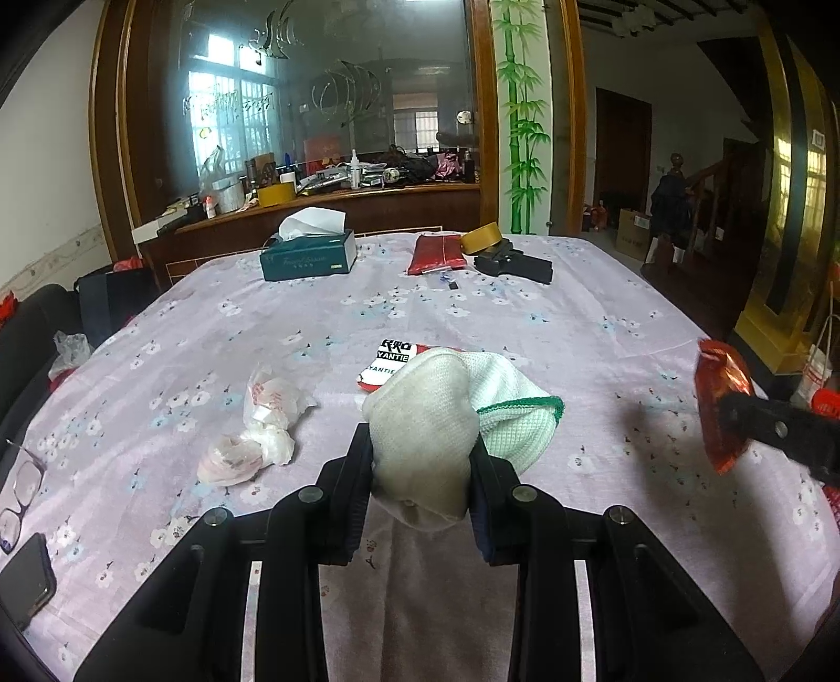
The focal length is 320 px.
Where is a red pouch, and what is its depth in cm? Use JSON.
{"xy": [433, 252], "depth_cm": 49.4}
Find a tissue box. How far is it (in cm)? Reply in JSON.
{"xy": [304, 256], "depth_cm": 46.1}
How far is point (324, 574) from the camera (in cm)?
13.6
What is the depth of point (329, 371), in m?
0.28
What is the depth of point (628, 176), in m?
3.37
